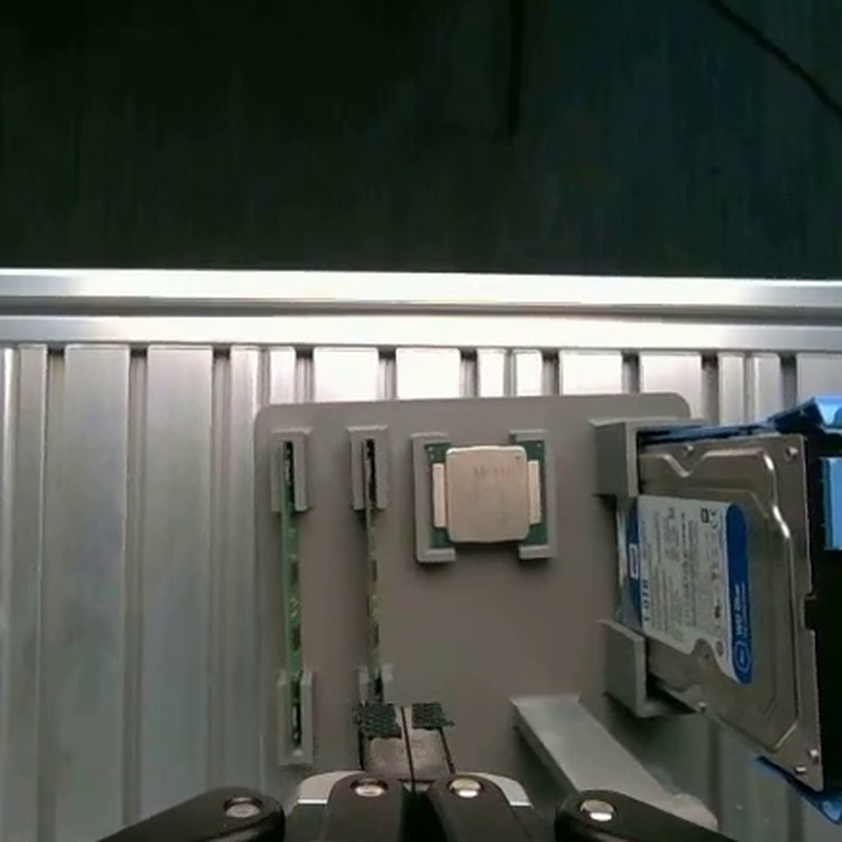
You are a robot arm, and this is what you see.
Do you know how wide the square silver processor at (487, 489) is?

Somewhere near 48 mm.

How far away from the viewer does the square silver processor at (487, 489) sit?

Estimated at 344 mm.

